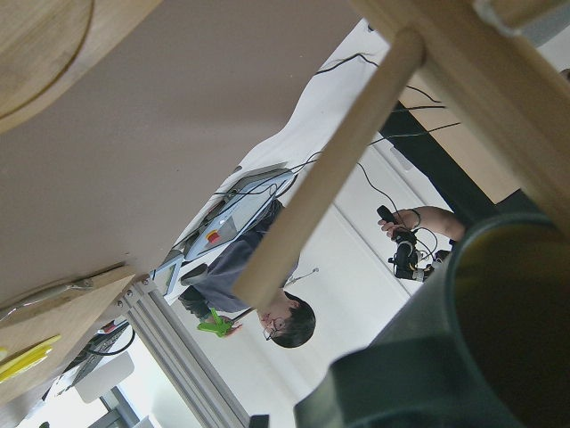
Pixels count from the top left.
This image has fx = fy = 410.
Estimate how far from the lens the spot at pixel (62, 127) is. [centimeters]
23.6 cm
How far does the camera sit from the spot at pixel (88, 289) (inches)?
18.0 in
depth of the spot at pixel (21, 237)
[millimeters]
304 mm
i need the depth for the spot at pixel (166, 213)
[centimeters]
46.4 cm
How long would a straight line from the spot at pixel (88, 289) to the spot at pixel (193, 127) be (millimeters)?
238 mm
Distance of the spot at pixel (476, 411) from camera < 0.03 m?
Nope
